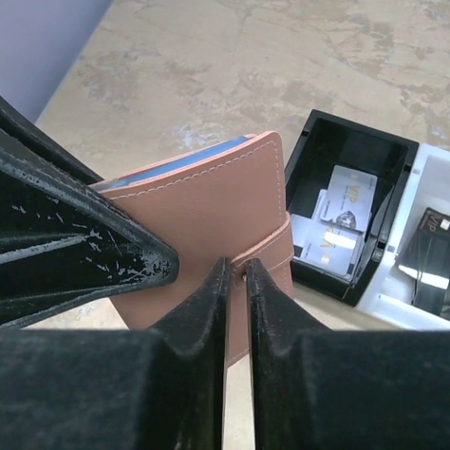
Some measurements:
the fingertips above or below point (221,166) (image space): below
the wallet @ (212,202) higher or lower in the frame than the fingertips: higher
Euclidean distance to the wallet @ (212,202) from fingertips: 3.2 cm
